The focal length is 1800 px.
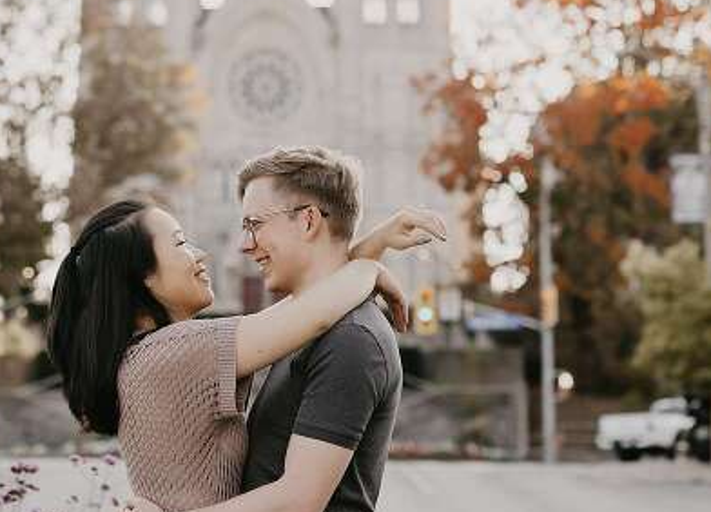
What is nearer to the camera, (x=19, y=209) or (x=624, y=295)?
(x=19, y=209)

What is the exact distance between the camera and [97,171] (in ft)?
154

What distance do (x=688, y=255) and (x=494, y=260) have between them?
20.6 m

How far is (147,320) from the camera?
4.09 metres

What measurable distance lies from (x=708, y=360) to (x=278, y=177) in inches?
1390

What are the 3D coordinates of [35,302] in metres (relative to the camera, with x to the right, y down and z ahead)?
(-8.33, 1.20, 46.41)

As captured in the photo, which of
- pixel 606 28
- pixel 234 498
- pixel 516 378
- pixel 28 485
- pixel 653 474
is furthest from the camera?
pixel 516 378

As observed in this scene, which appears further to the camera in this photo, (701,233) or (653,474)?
(701,233)

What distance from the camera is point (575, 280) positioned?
62.6m

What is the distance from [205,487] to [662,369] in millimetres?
35843

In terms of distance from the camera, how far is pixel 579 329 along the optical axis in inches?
2561

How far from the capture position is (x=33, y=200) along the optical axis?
45153 mm

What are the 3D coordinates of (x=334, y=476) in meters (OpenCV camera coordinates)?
(-0.04, 0.46, 3.73)

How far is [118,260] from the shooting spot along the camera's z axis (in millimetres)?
3994

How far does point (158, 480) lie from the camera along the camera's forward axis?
3905 millimetres

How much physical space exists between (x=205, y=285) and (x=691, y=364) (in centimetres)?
3519

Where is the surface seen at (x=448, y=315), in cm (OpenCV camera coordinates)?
(237, 150, 4595)

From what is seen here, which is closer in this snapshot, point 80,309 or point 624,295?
point 80,309

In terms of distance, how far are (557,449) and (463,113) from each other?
3291cm

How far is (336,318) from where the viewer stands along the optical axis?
3.83m

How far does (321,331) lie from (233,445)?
1.10 feet

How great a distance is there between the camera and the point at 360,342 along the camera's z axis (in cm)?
381

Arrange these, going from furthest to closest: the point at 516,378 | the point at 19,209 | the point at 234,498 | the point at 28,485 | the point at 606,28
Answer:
the point at 516,378, the point at 19,209, the point at 606,28, the point at 28,485, the point at 234,498
